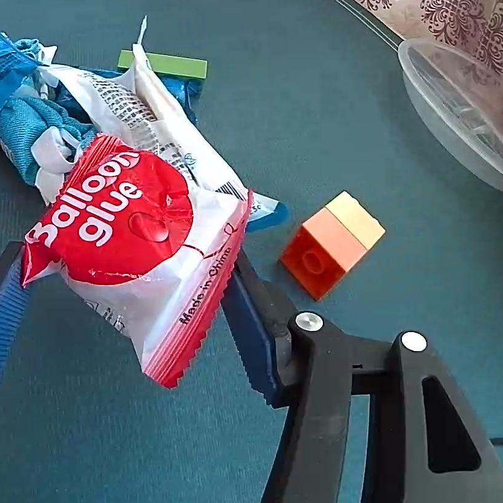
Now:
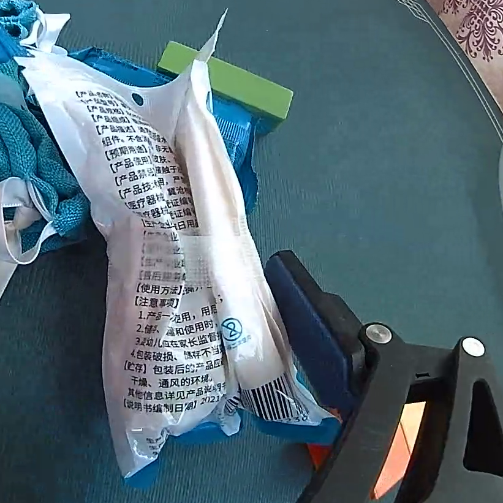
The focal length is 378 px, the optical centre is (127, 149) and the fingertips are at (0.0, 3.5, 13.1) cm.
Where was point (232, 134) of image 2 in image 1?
[174, 93]
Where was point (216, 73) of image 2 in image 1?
[156, 61]
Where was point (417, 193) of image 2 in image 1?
[337, 115]
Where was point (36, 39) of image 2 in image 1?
[41, 61]
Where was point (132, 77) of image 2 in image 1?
[103, 74]
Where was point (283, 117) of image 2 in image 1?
[204, 78]
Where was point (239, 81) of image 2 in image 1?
[169, 63]
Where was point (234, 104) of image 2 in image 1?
[170, 77]
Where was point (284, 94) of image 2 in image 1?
[201, 63]
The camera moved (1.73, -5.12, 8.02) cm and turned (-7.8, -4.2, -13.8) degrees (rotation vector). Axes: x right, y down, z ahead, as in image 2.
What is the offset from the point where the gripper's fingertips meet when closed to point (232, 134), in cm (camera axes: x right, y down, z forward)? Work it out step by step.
Same point in image 1: (174, 93)
Lens distortion: small
With the camera's turn undone = (174, 93) rotated by (7.8, 4.2, 13.8) degrees = (223, 55)
Parallax in y = 55 - 134 = -79 px
Pixels from centre = 55 - 149 = -94 px
Depth = (focal length · move down - pixels from centre · move ahead) / parallax = (378 · (-5.12) - (-94) · 8.02) / (-79) = (-1935.36 - (-753.88)) / (-79) = -1181.48 / (-79) = 15.0 cm
Right of the camera = (x - centre x) · depth / focal length = (232 - 127) · 15.0 / 378 = 4.2 cm
Down from the camera = (y - centre y) · depth / focal length = (134 - 149) · 15.0 / 378 = -0.6 cm
From the fingertips = (right, down, depth) - fingertips = (4.2, -0.6, 15.0) - (0.0, 3.5, 13.1) = (4.2, -4.1, 1.9) cm
Would the fingertips close on that exact spot? no
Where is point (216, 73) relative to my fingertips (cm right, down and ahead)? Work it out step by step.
Same point in image 1: (156, 61)
Lens distortion: small
With the camera's turn undone = (156, 61) rotated by (7.8, 4.2, 13.8) degrees = (213, 17)
Parallax in y = 17 - 73 = -56 px
Pixels from centre = 17 - 149 = -132 px
Depth = (focal length · move down - pixels from centre · move ahead) / parallax = (378 · (-5.12) - (-132) · 8.02) / (-56) = (-1935.36 - (-1058.64)) / (-56) = -876.72 / (-56) = 15.7 cm
Right of the camera ≈ 3.8 cm
Down from the camera ≈ -3.3 cm
From the fingertips = (right, down, depth) - fingertips = (3.8, -3.3, 15.7) - (0.0, 3.5, 13.1) = (3.8, -6.8, 2.6) cm
Would the fingertips close on that exact spot? no
